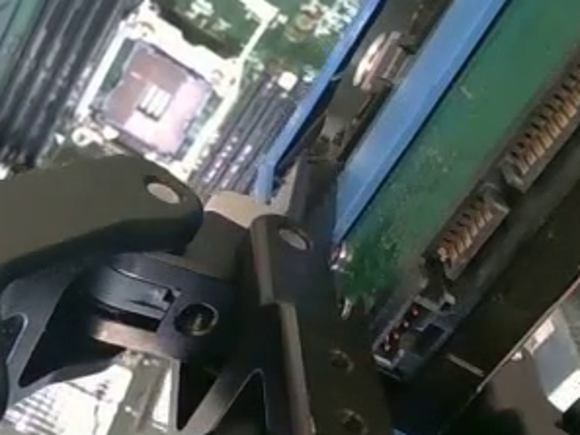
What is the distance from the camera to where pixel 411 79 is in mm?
138

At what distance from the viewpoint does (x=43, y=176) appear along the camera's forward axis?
10.1cm

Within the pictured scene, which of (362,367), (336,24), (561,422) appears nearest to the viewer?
(362,367)

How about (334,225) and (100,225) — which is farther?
(334,225)

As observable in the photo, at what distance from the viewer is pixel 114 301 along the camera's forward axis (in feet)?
0.345

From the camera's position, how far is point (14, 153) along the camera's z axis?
50.8 cm

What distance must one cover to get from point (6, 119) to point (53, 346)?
42.8 centimetres

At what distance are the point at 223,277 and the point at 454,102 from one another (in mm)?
45

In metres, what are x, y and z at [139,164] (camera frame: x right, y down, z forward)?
(-0.021, -0.007, 0.113)

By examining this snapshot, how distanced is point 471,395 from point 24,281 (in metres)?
0.065

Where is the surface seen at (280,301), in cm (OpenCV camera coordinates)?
(-0.1, 1.0, 9.6)

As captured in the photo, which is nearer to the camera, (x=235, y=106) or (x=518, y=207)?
(x=518, y=207)

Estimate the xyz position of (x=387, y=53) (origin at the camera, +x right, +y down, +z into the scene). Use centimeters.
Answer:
(2.0, -3.3, 15.7)

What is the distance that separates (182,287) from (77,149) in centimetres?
41.8

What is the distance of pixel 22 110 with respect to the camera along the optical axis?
0.495 meters

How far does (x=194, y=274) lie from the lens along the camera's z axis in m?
0.107

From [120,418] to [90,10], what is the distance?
24.5 cm

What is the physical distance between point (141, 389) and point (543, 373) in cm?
26.1

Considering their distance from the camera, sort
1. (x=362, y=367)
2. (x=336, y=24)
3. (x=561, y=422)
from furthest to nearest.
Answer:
(x=336, y=24)
(x=561, y=422)
(x=362, y=367)

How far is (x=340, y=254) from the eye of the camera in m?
0.131

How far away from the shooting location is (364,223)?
13.0cm

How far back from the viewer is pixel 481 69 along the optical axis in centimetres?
11.6

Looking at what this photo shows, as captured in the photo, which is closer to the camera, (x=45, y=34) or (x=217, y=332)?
(x=217, y=332)
